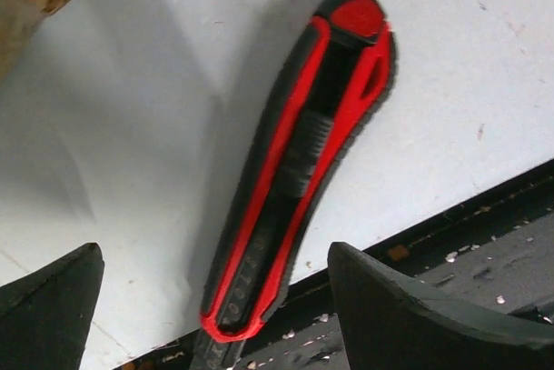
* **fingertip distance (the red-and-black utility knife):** 7.8 cm
